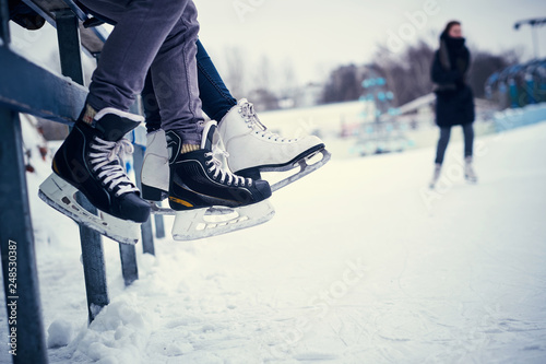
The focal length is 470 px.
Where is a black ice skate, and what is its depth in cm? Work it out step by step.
Pixel: (97, 175)
Edges: (87, 106), (108, 236)
Size in the image = √((108 − 87)² + (236 − 106)²) = 132 px
True size ≈ 33.9 cm
Distance = focal length × true size ÷ size in the image = 470 × 33.9 ÷ 132 = 120.7 cm
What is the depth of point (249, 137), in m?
1.604
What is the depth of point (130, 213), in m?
1.220
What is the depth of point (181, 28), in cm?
138.9
